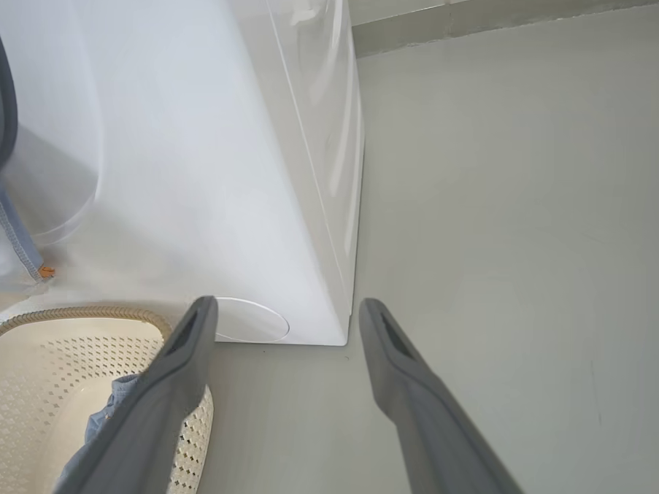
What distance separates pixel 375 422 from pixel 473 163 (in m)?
0.383

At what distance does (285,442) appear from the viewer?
35.7 cm

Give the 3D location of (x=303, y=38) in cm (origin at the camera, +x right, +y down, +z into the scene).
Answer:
(-1.7, -14.0, 23.6)

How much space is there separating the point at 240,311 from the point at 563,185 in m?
0.432

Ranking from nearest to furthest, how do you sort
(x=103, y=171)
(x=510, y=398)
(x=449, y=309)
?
(x=103, y=171) → (x=510, y=398) → (x=449, y=309)

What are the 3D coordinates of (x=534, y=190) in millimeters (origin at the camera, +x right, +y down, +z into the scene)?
(261, -72, 493)

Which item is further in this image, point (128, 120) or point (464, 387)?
point (464, 387)

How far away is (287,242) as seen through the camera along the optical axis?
0.257 meters

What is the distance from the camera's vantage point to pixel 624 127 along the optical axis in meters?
0.527

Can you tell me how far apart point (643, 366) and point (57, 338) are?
0.605 metres

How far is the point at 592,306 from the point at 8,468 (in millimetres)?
664

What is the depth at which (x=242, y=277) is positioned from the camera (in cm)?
29.8

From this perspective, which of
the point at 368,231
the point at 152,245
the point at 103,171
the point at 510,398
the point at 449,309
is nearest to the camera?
the point at 103,171

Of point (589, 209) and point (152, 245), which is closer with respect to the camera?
point (152, 245)

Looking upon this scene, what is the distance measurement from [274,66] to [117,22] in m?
0.076

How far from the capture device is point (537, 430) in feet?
1.088

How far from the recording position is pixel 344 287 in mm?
370

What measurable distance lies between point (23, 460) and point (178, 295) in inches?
11.98

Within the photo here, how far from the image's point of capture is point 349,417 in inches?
14.29

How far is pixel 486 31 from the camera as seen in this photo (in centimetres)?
74.6

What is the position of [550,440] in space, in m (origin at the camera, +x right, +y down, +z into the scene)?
(0.188, 0.166, 0.325)

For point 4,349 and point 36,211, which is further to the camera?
point 4,349

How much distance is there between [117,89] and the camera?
0.545 feet
